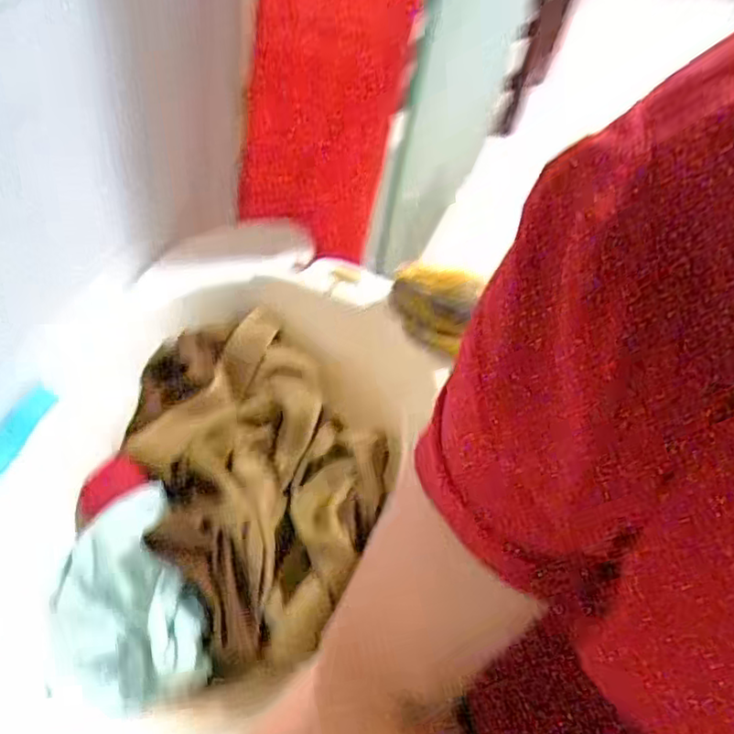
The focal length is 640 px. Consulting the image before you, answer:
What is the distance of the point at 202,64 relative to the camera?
82.6 cm

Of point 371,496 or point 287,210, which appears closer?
point 371,496

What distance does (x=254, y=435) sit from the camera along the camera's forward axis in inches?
34.49

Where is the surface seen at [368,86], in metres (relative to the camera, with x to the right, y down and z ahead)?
(-0.009, -0.428, 1.126)

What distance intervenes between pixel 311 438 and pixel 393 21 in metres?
0.61

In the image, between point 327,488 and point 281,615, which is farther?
point 327,488

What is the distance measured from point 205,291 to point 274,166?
0.28 meters

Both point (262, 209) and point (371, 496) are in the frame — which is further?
point (262, 209)

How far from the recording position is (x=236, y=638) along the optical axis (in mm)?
695

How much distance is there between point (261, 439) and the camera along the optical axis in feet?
2.88

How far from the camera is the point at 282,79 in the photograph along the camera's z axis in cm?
95.9

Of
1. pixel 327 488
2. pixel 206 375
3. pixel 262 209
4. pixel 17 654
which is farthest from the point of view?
pixel 262 209

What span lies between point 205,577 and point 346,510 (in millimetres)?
197

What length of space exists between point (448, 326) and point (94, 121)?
0.47 meters

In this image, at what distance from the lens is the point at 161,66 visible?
707mm

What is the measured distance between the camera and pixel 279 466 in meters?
0.88

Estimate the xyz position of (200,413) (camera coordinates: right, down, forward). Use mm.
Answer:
(-239, 66, 910)

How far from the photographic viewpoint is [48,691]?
2.099ft

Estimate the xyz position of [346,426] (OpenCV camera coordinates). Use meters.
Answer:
(-0.029, 0.083, 0.888)

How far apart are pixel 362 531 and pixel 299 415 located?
0.634 ft

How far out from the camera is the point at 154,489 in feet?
2.78

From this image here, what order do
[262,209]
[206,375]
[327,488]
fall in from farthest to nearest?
[262,209]
[206,375]
[327,488]

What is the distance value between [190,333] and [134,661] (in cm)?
45.5
